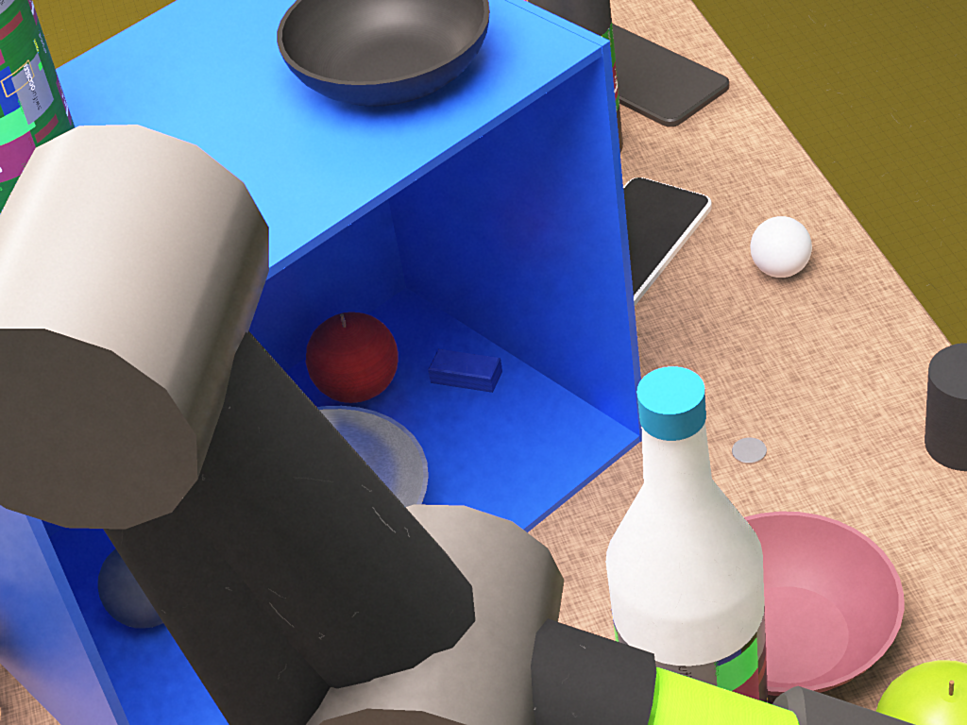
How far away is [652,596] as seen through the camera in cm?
88.4

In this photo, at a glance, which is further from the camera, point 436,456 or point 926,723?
point 436,456

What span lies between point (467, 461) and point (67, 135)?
701mm

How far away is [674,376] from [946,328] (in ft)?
5.05

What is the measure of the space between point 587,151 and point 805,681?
328 mm

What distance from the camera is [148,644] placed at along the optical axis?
3.763ft

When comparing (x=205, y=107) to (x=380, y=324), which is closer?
(x=205, y=107)

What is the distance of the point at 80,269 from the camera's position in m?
0.50

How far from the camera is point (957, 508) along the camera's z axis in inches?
45.38

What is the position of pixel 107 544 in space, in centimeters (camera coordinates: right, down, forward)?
(-24.4, 11.8, 121.2)

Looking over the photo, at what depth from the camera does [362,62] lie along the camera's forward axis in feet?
3.36

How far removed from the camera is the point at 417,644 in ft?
1.97

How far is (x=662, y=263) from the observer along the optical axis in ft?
4.40

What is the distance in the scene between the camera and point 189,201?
20.89 inches

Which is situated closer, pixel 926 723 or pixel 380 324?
pixel 926 723

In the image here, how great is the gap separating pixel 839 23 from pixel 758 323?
1610mm

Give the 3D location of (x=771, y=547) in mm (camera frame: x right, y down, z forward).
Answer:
(173, 111, 1122)
